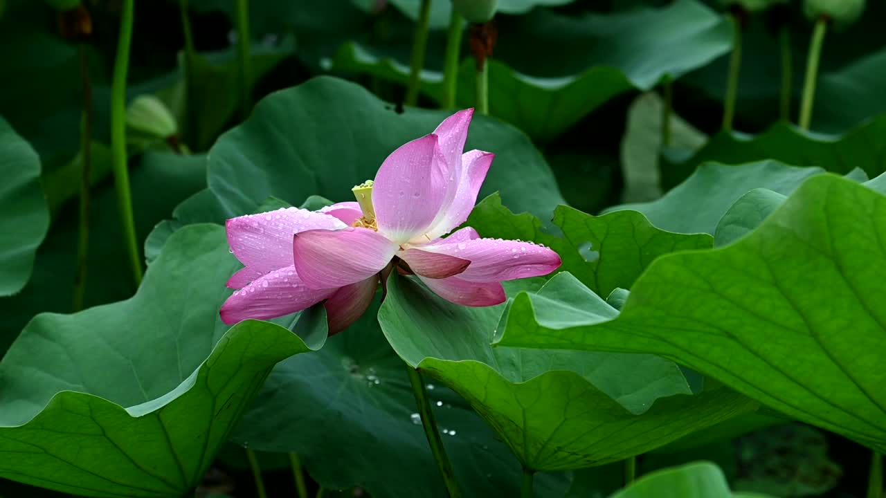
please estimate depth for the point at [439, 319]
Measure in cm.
103.5 cm
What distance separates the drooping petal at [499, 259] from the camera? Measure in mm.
1000 mm
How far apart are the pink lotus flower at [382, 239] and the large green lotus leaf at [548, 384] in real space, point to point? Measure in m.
0.143 m
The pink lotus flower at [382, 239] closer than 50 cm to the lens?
no
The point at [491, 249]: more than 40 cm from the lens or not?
yes
